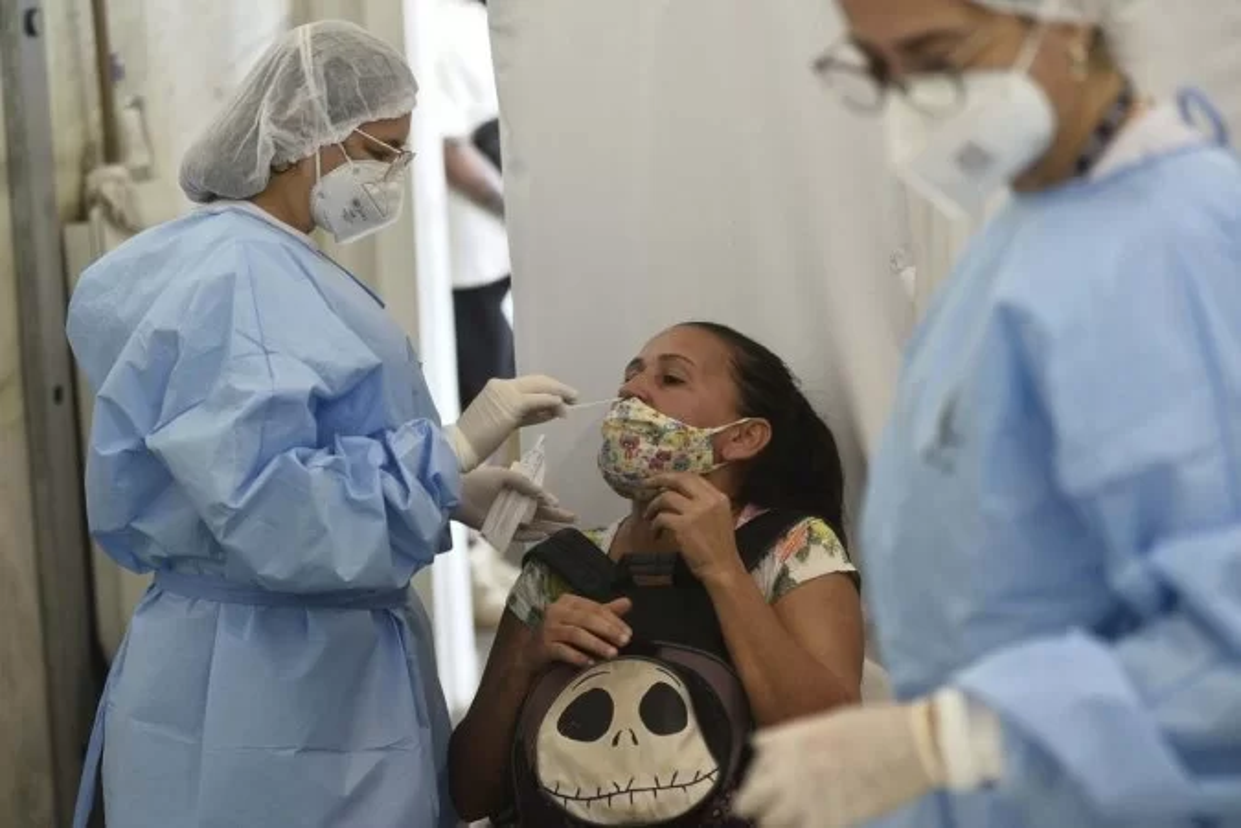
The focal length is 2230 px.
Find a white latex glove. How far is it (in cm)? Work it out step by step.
Position in the image: (506, 414)
Opposite edges: (453, 446), (563, 383)
Apparent size = √((563 - 453)² + (446 - 383)²) = 127 px
Real size ≈ 14.1 cm
Distance from the camera = focal length · real size / apparent size = 2230 · 14.1 / 127 = 247.6 cm
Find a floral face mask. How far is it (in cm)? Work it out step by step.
Position in the image: (651, 448)
Opposite edges: (600, 449), (747, 420)
Apparent size = √((747 - 600)² + (449 - 420)²) = 150 px
Real size ≈ 16.0 cm
Distance from the camera = focal length · real size / apparent size = 2230 · 16.0 / 150 = 237.9 cm
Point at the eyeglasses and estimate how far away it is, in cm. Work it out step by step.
Position in the image: (881, 81)
Opposite edges: (815, 72), (962, 81)
Apparent size = √((962 - 815)² + (81 - 72)²) = 147 px
Real size ≈ 11.1 cm
Distance from the camera = focal length · real size / apparent size = 2230 · 11.1 / 147 = 168.4 cm
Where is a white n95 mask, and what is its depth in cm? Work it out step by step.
Position in the image: (971, 140)
Opposite edges: (899, 177), (1050, 102)
Apparent size = √((1050 - 899)² + (177 - 102)²) = 169 px
Real size ≈ 12.3 cm
Distance from the camera = focal length · real size / apparent size = 2230 · 12.3 / 169 = 162.3 cm
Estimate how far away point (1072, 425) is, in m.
1.58
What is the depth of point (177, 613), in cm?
231.9
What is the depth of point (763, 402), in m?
2.48
